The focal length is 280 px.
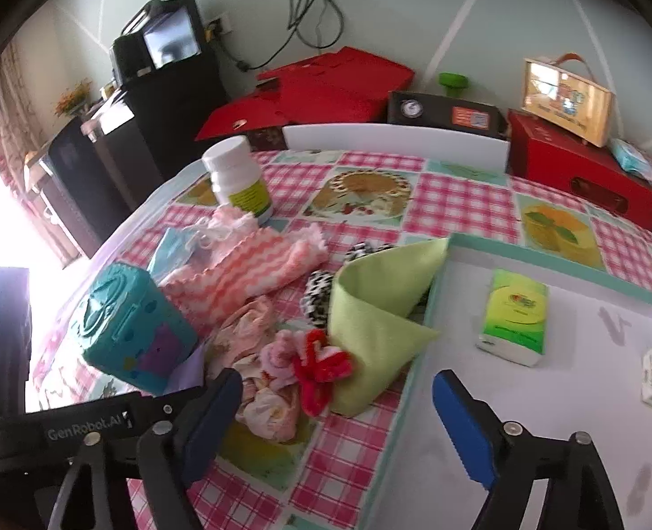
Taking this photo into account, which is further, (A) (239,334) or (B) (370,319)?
(A) (239,334)

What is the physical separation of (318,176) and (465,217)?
0.20 meters

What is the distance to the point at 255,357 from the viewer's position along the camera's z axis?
0.552 ft

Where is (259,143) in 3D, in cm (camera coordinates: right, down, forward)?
(-18.2, -33.5, 68.7)

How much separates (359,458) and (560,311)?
0.20 m

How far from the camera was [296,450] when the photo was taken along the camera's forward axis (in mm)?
142

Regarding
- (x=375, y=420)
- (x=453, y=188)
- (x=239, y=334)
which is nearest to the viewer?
(x=375, y=420)

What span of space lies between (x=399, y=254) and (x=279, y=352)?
0.10m

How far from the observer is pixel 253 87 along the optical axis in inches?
29.39

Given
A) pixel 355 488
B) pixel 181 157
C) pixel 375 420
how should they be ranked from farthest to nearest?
pixel 181 157 > pixel 375 420 > pixel 355 488

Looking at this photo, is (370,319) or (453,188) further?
(453,188)

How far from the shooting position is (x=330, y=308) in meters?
0.16

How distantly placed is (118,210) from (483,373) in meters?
0.87

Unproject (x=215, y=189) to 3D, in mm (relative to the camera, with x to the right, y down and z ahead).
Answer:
(-121, -86, 280)

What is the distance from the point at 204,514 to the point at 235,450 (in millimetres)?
56

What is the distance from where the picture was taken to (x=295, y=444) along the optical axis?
14.5 cm

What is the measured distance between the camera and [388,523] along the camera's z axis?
98mm

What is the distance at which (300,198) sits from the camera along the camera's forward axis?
13.53 inches

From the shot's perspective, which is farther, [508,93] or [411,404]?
[508,93]

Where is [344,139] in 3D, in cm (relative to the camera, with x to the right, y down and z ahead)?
(3.2, -22.5, 45.6)

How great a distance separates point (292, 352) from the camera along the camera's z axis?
148mm

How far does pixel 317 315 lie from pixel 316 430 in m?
0.07

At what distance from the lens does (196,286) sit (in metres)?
0.19
